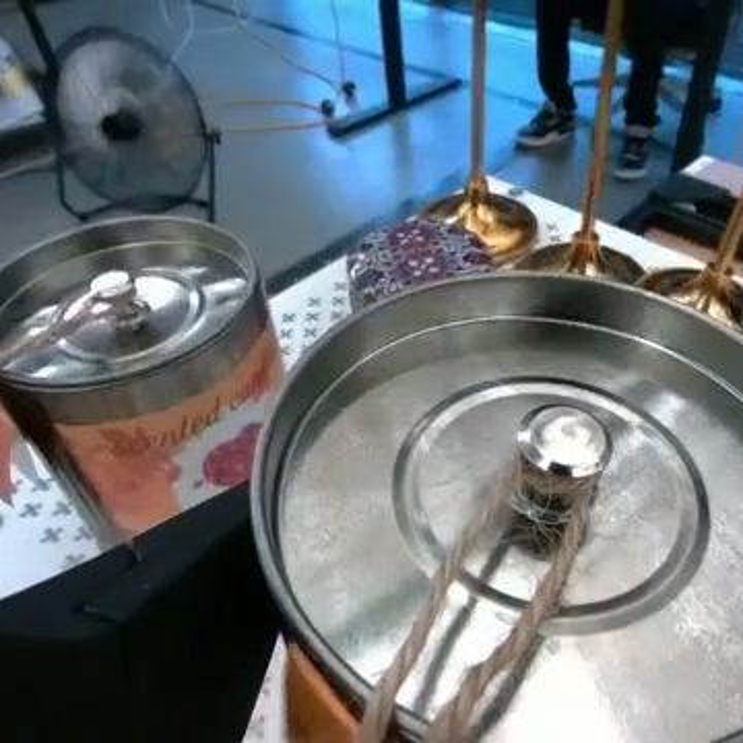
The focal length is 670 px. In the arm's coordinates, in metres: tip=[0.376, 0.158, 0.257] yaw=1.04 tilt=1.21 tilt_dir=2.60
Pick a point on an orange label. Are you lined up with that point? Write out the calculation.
Orange label: pixel (128, 467)
Spot straight below the gripper: (530, 494)
Gap right in the image: about -0.099 m
Gap up in the image: about 0.045 m
Image right, in the arm's axes = (cos(yaw), sin(yaw)) = (cos(1.04), sin(1.04)) = (0.506, 0.862)
Image up, in the arm's axes = (-sin(yaw), cos(yaw)) = (-0.862, 0.506)
Move = gap right * image right + gap up * image up = -0.099 * (0.506, 0.862) + 0.045 * (-0.862, 0.506) = (-0.089, -0.063) m
New position = tip + move = (0.376, 0.158) + (-0.089, -0.063) = (0.287, 0.095) m
Distance to move = sqrt((-0.089)^2 + (-0.063)^2) = 0.109 m
Lined up (within 0.02 m)? 0.109 >= 0.02, so no
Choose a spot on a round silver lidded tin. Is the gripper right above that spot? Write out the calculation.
Round silver lidded tin: pixel (566, 475)
Spot straight below the gripper: (530, 494)
Gap right in the image: about 0.002 m
Gap up in the image: about -0.013 m, after correcting for the viewing angle (in raw pixels, the point is above the landing spot)
Image right, in the arm's axes = (cos(yaw), sin(yaw)) = (cos(1.04), sin(1.04)) = (0.506, 0.862)
Image up, in the arm's axes = (-sin(yaw), cos(yaw)) = (-0.862, 0.506)
Move = gap right * image right + gap up * image up = 0.002 * (0.506, 0.862) + (-0.013) * (-0.862, 0.506) = (0.012, -0.005) m
New position = tip + move = (0.376, 0.158) + (0.012, -0.005) = (0.388, 0.153) m
Distance to move = sqrt(0.012^2 + (-0.005)^2) = 0.013 m
Lined up (within 0.02 m)? 0.013 < 0.02, so yes
